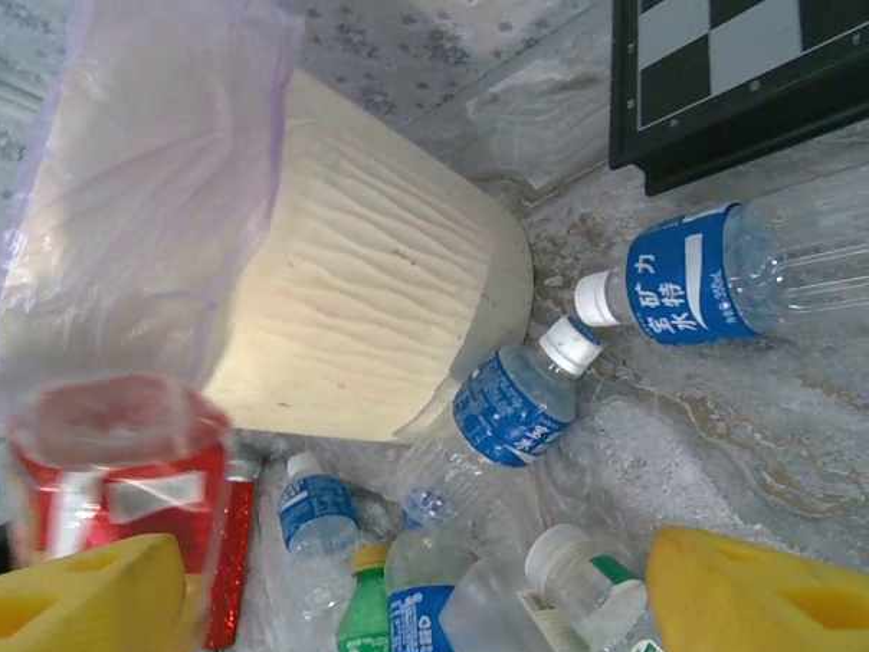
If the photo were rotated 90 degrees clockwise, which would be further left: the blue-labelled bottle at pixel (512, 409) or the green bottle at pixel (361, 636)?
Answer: the green bottle
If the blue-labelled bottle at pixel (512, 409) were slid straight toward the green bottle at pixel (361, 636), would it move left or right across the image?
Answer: left
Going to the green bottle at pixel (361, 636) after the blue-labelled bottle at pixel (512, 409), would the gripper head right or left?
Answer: left
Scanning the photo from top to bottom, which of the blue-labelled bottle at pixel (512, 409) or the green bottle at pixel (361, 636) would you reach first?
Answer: the blue-labelled bottle
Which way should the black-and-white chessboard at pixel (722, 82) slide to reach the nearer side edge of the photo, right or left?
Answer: right
